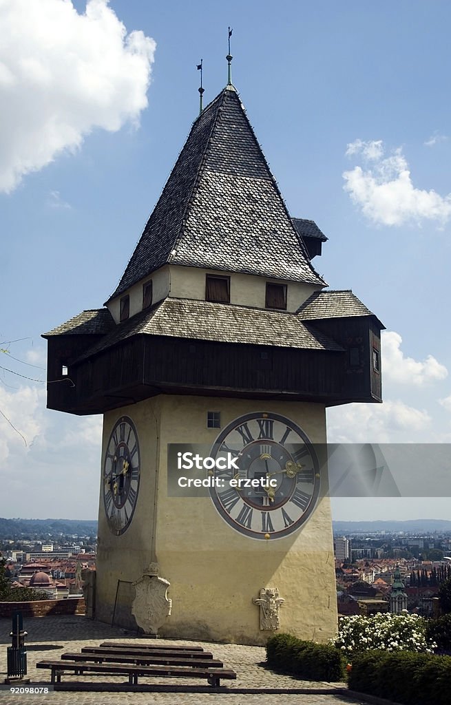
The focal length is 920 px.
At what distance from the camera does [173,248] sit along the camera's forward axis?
959 inches

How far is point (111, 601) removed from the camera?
80.5 feet

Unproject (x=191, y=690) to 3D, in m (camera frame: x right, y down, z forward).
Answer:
(-0.55, 5.45, 14.74)

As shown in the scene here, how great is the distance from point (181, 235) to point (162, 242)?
47.0 inches

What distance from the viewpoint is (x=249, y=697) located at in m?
14.5

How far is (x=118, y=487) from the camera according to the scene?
83.0 feet

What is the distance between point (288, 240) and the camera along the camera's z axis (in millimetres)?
26578

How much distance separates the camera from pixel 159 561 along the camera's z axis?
2208 centimetres

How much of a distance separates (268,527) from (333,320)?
5.74 m

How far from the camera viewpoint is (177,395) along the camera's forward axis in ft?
76.0

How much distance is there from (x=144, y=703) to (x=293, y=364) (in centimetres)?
1154

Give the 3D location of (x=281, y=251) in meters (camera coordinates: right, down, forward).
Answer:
(1.61, -2.88, 26.12)

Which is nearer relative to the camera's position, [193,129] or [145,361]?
[145,361]

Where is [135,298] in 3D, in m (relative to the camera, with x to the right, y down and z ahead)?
(-2.56, -1.55, 26.22)

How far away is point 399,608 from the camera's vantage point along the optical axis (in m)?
55.3

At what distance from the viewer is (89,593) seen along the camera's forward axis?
26.0 metres

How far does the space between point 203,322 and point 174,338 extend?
3.78ft

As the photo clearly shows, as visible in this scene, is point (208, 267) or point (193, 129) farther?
point (193, 129)

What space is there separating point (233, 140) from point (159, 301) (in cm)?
646

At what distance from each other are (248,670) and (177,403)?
7517 mm
